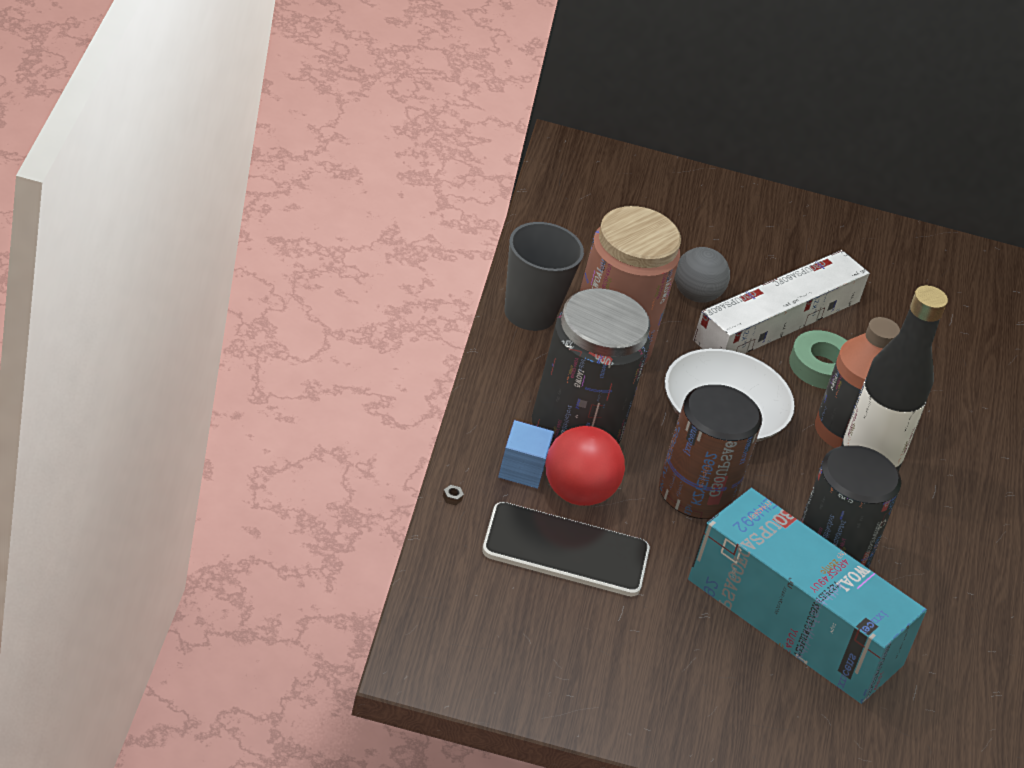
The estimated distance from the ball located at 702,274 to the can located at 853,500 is 0.4 m.
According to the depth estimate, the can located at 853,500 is 2.4 m from the camera.
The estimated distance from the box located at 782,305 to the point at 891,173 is 0.3 m.
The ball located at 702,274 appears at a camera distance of 2.7 m.
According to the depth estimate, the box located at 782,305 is 2.7 m from the camera.
